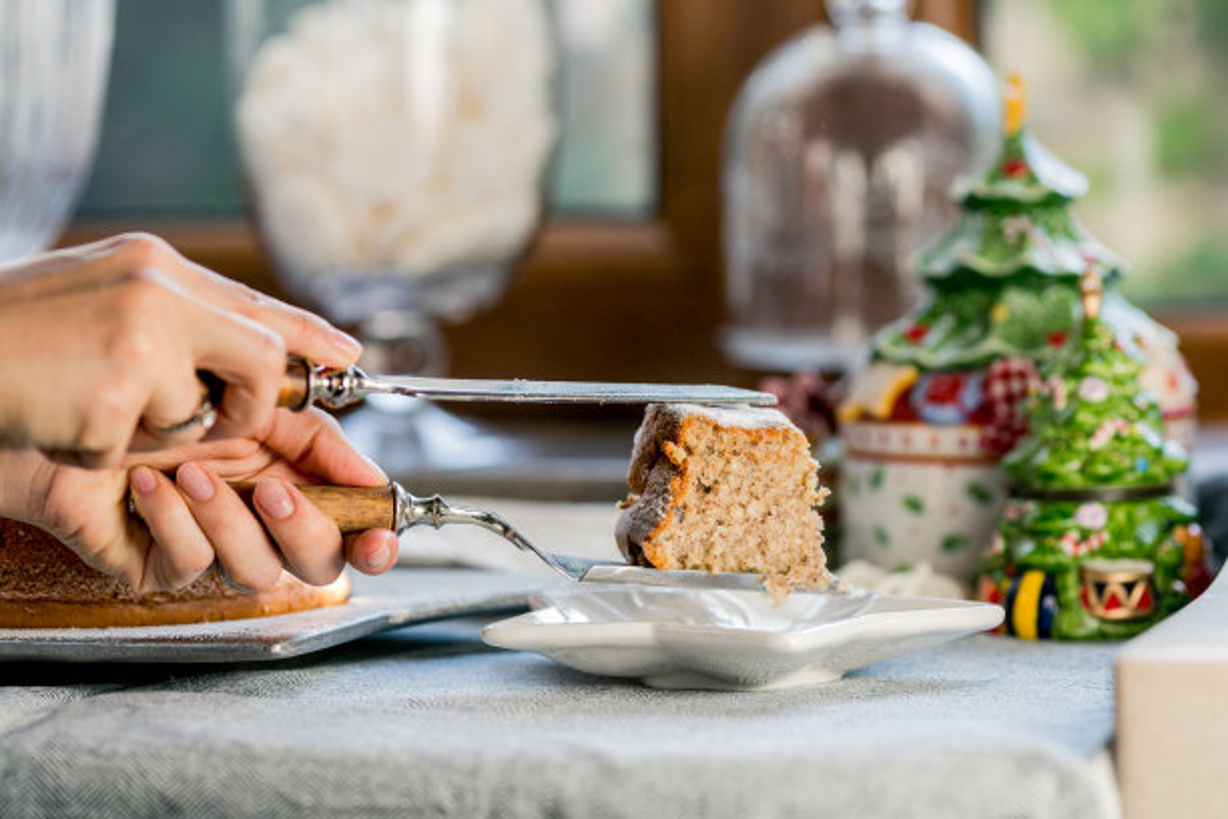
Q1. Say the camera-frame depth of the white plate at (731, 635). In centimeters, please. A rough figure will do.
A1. Roughly 91 centimeters from the viewpoint.

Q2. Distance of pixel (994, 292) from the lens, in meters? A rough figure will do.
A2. I'd say 1.14 meters.

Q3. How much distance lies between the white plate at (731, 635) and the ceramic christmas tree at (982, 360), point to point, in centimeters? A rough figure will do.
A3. roughly 26 centimeters

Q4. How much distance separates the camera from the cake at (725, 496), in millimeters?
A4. That's 957 millimeters.

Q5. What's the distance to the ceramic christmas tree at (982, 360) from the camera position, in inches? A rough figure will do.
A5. 44 inches, roughly.

